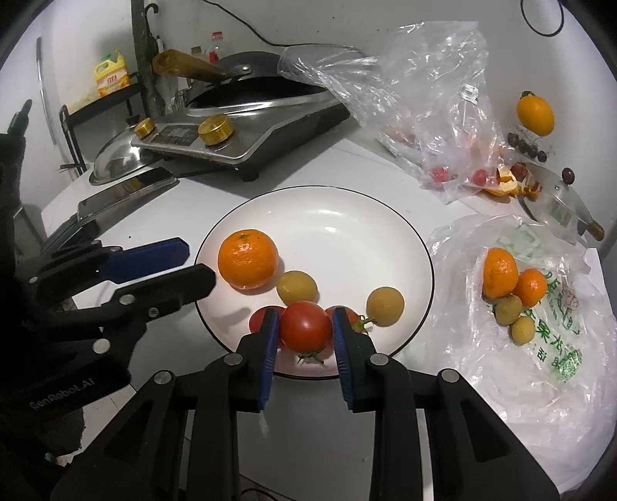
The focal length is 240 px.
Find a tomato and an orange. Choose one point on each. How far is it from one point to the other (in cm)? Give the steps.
Tomato: at (305, 322), depth ≈ 10.9 cm
Orange: at (247, 254), depth ≈ 15.3 cm
Gap in the image plane ≈ 4.9 cm
Depth gap = 15.3 - 10.9 = 4.4 cm
Straight-line distance = sqrt(gap in the image plane^2 + depth gap^2) = sqrt(4.9^2 + 4.4^2) = 6.6 cm
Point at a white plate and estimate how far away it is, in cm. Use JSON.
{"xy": [339, 235], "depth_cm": 21.5}
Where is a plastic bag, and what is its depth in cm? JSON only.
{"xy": [420, 96], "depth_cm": 23.7}
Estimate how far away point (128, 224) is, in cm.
25.3
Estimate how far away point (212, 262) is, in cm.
17.3
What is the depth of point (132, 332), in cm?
7.0
